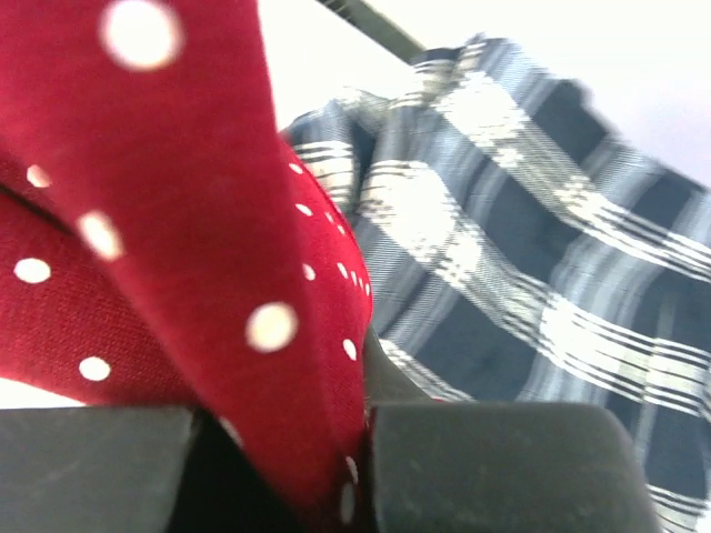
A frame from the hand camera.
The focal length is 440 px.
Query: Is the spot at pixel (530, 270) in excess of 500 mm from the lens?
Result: No.
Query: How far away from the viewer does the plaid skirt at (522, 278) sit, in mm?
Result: 264 mm.
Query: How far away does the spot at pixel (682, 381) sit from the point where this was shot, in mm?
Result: 268 mm.
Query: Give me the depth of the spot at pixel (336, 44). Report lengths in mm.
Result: 380 mm.
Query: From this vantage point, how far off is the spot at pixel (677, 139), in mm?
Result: 321 mm.
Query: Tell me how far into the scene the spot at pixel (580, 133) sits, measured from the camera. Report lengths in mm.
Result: 262 mm.
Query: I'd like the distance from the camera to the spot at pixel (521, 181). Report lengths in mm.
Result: 261 mm.
